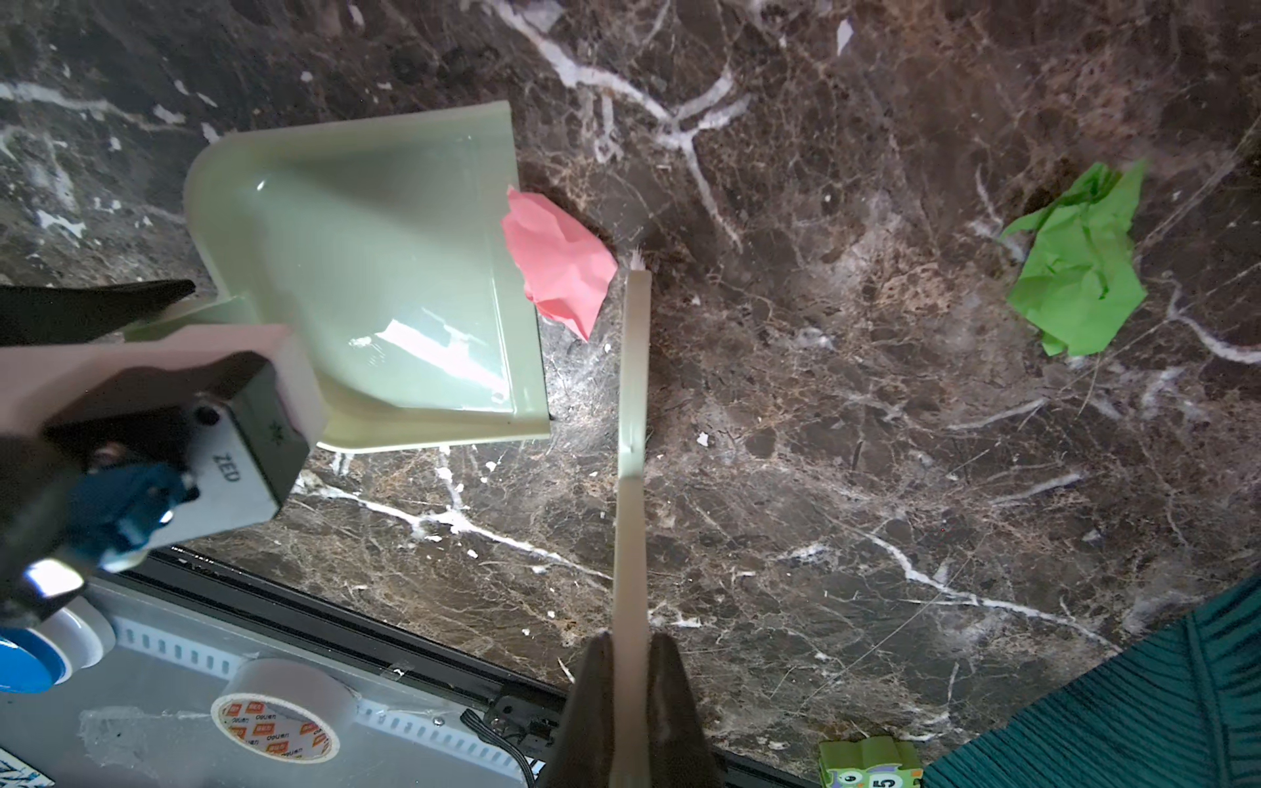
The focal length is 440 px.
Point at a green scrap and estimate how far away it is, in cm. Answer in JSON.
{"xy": [1079, 291], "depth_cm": 16.6}
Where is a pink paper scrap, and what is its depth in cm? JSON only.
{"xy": [562, 258], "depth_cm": 18.4}
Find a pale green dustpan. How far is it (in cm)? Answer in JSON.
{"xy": [343, 220], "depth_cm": 18.5}
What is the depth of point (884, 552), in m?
0.256
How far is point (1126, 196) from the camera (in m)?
0.152
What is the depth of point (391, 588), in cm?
29.2
